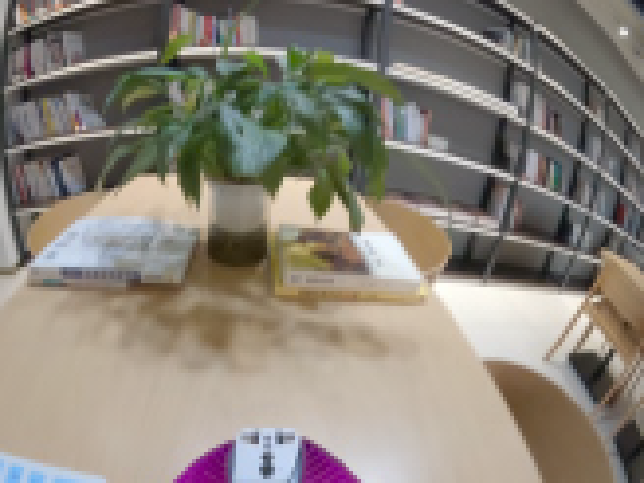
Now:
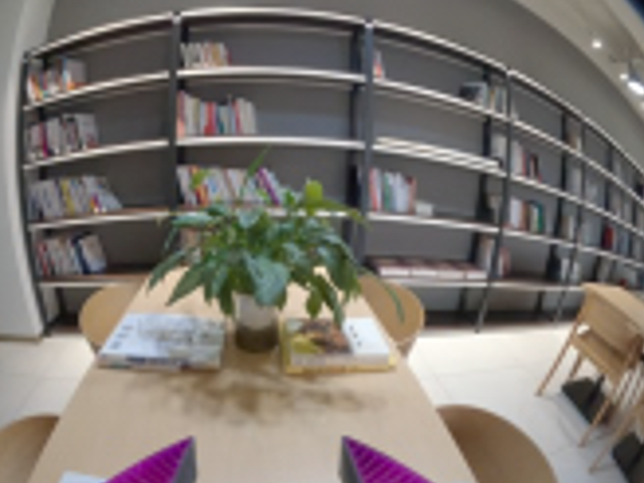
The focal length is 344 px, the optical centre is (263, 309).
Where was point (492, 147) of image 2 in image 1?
[513, 94]
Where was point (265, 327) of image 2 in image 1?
[249, 232]
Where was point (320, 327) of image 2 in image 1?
[325, 238]
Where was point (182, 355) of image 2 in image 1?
[131, 265]
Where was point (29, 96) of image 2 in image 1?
[16, 21]
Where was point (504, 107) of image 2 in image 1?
[528, 58]
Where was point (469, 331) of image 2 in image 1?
[476, 281]
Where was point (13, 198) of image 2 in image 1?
out of view
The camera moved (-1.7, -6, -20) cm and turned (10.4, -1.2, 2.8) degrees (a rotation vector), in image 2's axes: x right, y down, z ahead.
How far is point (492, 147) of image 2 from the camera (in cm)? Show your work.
Match in image 1: (513, 94)
Lens distortion: too large to triangulate
Depth by eye ≈ 183.5 cm
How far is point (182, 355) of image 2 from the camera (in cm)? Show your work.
Match in image 1: (131, 265)
Lens distortion: too large to triangulate
Depth by eye ≈ 66.2 cm
